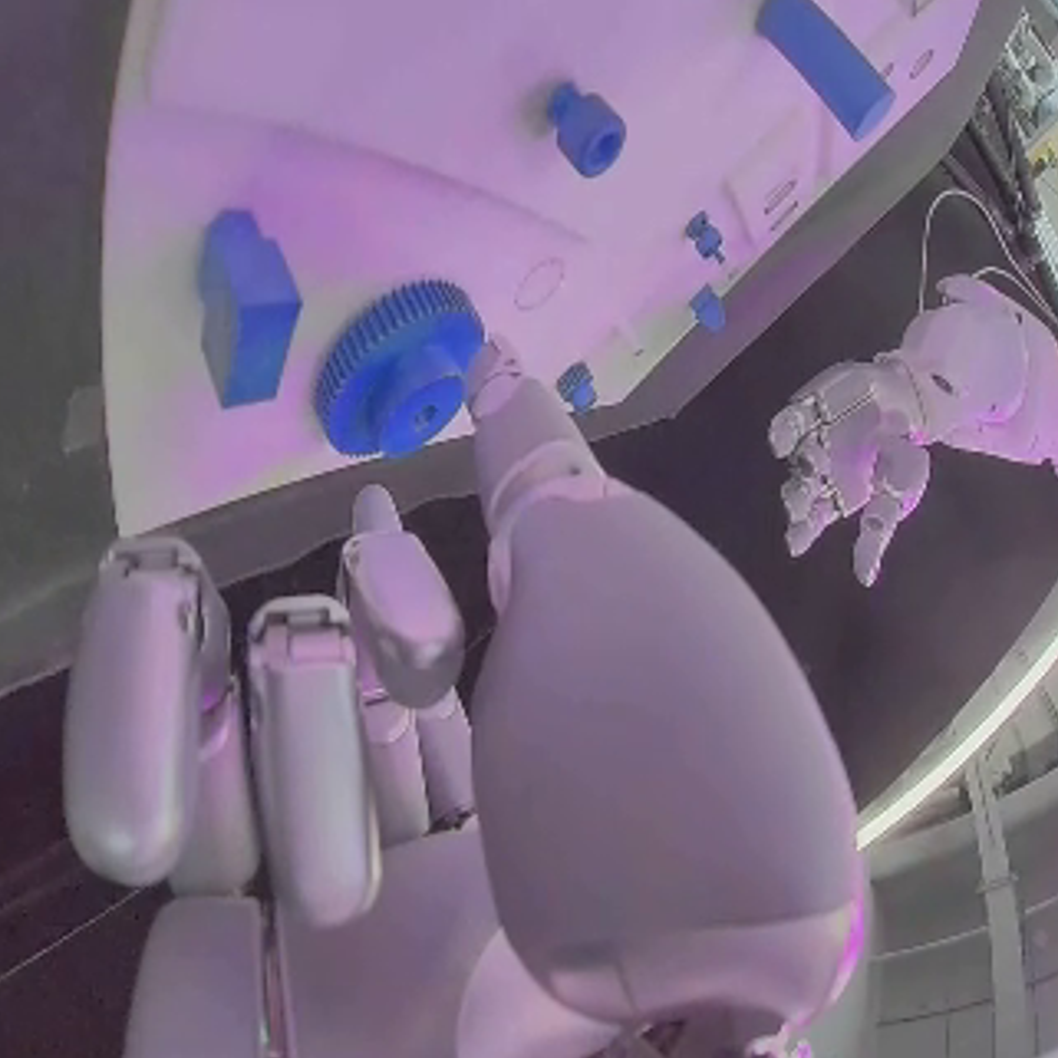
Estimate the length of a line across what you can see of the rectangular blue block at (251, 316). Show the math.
True size ≈ 3.1 cm
Edges: (245, 211), (256, 402)
Apparent size = √((256 − 245)² + (402 − 211)²) = 191 px
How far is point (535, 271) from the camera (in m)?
0.150
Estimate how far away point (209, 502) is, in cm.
13.3
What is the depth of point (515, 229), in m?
0.123
